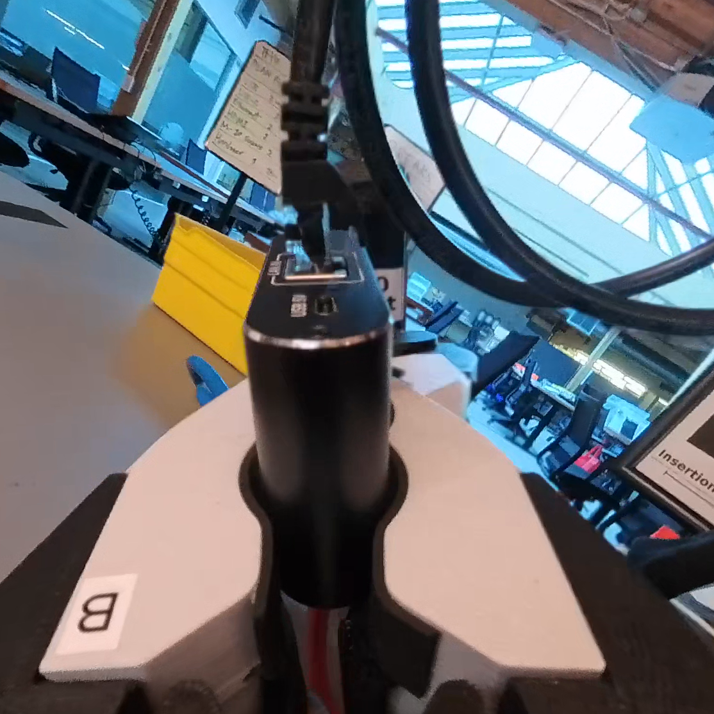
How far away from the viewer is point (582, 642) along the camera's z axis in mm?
63

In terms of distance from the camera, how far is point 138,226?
4923 mm

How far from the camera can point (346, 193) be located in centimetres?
9.2

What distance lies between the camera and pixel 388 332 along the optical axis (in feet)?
0.250

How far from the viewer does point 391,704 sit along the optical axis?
3.51 inches

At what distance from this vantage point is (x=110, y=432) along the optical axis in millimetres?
296

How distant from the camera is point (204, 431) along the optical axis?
3.99 inches

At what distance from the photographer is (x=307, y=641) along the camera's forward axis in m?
0.101

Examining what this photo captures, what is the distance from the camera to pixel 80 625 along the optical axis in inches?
2.41
